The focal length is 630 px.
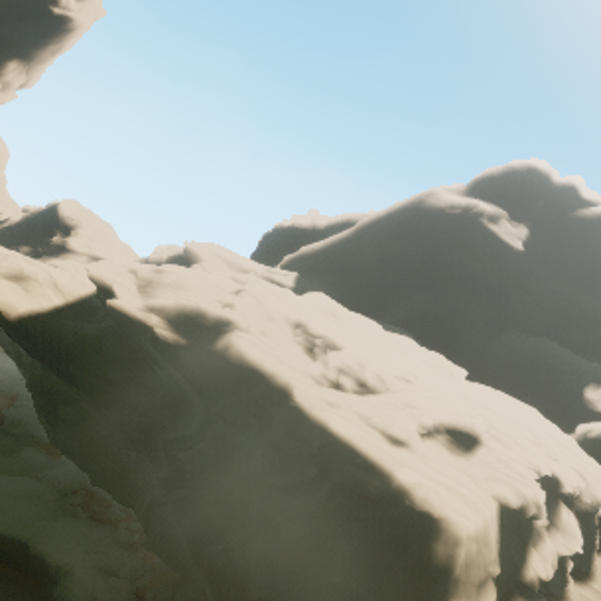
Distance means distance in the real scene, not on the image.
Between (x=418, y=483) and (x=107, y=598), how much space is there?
15.6m

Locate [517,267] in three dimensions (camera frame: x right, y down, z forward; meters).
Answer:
(22.43, -3.59, 62.71)

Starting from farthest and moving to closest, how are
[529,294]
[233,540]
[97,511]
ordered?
[529,294] > [97,511] > [233,540]

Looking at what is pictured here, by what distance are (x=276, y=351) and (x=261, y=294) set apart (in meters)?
4.97

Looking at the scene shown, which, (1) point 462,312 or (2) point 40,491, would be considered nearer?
(2) point 40,491

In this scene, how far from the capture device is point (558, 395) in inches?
2052

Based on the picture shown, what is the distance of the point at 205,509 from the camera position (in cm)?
2692

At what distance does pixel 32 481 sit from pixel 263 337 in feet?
61.0

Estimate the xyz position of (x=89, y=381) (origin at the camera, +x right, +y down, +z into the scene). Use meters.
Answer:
(-9.73, 3.64, 31.17)

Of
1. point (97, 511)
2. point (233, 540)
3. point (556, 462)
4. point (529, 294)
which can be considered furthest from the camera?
point (529, 294)

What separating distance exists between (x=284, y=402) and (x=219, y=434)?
2998 millimetres

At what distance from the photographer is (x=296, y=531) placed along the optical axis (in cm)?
2371

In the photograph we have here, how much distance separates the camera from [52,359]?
103 feet

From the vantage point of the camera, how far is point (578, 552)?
31177 mm

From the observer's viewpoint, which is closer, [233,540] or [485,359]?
[233,540]

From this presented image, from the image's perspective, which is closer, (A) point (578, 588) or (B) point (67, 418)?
(A) point (578, 588)

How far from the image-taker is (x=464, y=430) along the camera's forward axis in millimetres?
28680

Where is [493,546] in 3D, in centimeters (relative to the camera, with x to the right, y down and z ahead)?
(741, 919, 2409)

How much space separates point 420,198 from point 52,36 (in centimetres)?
4398

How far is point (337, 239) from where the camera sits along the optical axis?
230 feet

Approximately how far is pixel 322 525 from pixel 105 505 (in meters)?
20.5

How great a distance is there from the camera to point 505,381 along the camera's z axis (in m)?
53.2

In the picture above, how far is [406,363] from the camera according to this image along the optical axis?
3677cm
